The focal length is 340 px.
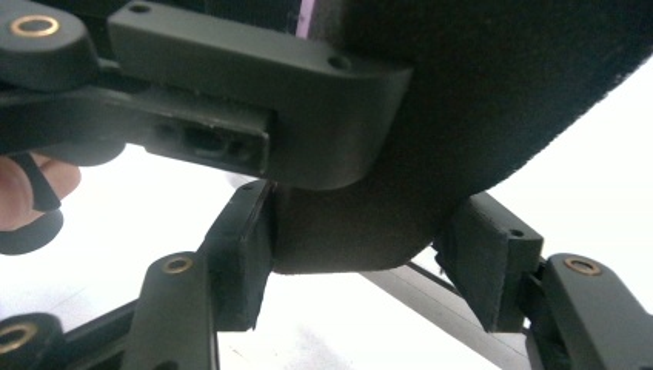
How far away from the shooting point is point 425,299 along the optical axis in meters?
0.186

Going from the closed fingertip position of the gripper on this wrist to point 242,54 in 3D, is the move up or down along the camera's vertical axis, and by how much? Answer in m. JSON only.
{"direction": "up", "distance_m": 0.026}

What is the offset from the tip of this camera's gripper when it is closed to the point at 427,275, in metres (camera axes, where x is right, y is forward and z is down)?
(0.042, 0.055, 0.039)

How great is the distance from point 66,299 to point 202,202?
0.358ft

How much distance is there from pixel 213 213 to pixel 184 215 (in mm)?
25

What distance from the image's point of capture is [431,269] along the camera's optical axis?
166 mm

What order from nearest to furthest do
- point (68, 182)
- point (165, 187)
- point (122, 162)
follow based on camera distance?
point (68, 182) → point (165, 187) → point (122, 162)

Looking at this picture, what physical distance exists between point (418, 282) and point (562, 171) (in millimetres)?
159

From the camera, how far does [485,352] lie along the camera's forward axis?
0.526ft

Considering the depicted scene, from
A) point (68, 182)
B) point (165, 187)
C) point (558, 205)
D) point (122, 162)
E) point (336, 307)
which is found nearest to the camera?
point (68, 182)

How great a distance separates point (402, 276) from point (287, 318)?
0.071 m

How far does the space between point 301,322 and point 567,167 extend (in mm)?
231

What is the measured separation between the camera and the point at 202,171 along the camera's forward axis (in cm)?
31.5

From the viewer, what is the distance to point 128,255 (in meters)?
0.243

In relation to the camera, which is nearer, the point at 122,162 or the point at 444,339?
the point at 444,339

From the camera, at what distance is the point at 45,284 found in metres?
0.231

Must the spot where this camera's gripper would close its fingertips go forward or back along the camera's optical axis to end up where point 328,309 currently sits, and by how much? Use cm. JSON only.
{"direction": "forward", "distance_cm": 7.7}

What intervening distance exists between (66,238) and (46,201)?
21.4 cm

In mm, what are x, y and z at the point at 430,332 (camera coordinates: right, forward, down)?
(54, 172, 76)

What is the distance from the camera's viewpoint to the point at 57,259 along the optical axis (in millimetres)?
248

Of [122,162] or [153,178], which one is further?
[122,162]

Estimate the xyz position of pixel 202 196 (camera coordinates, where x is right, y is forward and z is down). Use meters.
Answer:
(-0.105, 0.285, 0.010)

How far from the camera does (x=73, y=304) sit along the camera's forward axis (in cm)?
21.4

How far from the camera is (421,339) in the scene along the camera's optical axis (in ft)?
0.555

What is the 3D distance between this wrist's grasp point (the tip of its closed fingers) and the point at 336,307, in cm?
10.0

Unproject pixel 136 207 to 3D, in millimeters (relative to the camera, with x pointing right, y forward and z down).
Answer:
(-162, 285, 20)

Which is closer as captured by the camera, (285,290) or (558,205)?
(285,290)
